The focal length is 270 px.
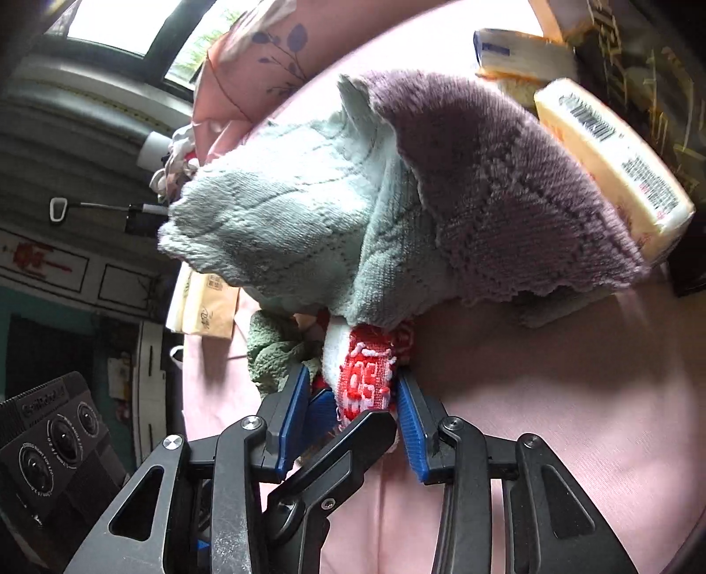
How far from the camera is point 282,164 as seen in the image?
126 millimetres

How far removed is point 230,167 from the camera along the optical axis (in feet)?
0.378

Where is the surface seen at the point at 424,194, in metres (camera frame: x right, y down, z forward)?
(0.022, -0.033, 0.076)

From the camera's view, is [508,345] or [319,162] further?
[319,162]

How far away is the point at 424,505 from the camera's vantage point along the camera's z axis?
10.3cm

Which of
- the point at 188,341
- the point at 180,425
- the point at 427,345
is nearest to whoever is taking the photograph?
the point at 427,345

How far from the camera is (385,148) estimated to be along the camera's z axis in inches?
3.96

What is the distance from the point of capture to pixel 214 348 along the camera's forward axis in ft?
0.957

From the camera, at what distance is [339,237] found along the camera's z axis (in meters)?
0.115

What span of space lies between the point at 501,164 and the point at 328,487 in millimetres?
107

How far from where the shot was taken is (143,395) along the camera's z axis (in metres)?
1.445

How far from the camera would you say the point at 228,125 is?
0.424 metres

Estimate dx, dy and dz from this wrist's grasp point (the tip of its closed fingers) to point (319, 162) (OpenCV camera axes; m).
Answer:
(-0.018, -0.111, 0.003)

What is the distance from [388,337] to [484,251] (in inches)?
1.98

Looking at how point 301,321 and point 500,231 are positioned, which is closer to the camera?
point 500,231

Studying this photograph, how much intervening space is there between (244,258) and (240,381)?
0.170 m

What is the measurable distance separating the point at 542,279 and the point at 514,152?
0.039 m

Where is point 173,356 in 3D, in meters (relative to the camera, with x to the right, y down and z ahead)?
(-0.541, 0.164, 0.695)

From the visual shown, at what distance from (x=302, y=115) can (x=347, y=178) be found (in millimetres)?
267

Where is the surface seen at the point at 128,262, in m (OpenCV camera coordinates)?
(-1.838, -0.329, 1.678)

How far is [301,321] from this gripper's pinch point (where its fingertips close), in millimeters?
82

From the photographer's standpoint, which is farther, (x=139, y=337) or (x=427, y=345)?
(x=139, y=337)

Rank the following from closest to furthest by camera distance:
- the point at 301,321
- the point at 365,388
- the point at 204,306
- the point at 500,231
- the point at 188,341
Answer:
1. the point at 500,231
2. the point at 365,388
3. the point at 301,321
4. the point at 204,306
5. the point at 188,341

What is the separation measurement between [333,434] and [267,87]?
0.576 meters

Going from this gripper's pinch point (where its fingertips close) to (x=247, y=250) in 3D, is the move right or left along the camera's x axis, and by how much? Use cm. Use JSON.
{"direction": "left", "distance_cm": 4.7}

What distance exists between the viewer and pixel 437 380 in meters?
0.120

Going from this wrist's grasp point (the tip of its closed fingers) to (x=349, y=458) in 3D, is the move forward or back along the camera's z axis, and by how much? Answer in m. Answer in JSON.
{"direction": "back", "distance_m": 0.051}
